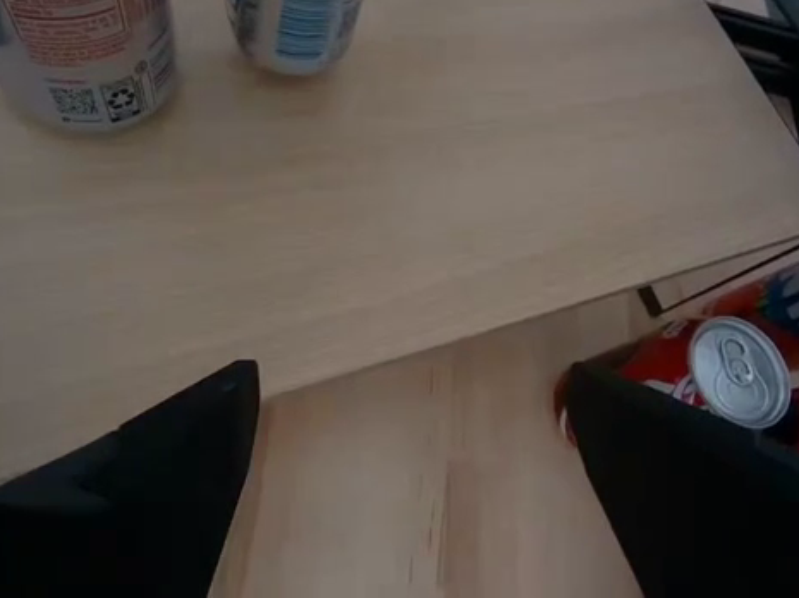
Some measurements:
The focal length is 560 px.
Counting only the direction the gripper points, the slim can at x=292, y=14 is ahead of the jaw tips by 12.3 centimetres.
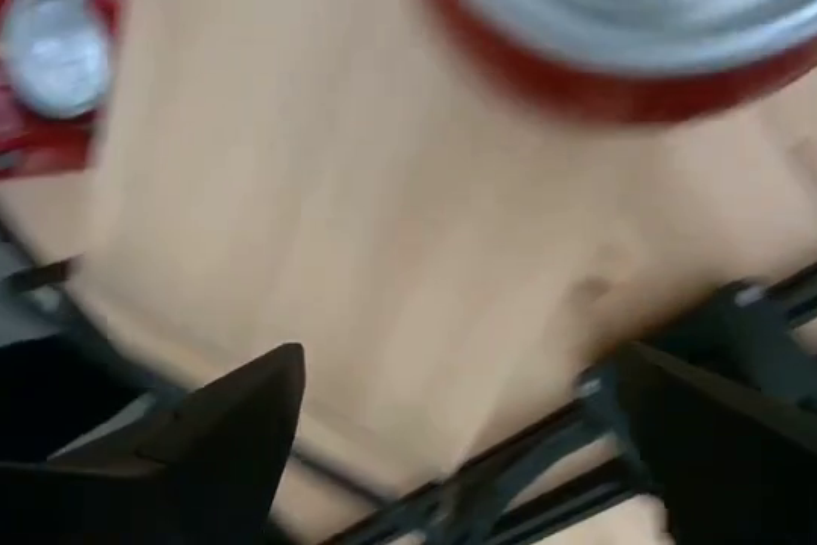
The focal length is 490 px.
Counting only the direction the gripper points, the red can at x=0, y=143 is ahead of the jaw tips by 16.1 centimetres.
